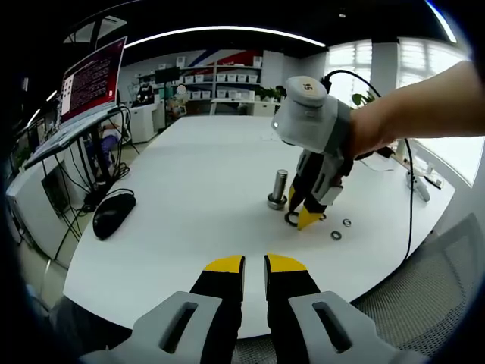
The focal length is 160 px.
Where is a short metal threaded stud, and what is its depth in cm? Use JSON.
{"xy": [279, 189], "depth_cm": 26.5}
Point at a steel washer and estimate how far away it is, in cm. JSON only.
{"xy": [291, 218], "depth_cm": 26.0}
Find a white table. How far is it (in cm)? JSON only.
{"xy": [205, 159], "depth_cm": 42.7}
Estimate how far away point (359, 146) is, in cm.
14.8
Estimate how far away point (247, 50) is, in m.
3.983
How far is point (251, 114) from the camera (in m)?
2.908
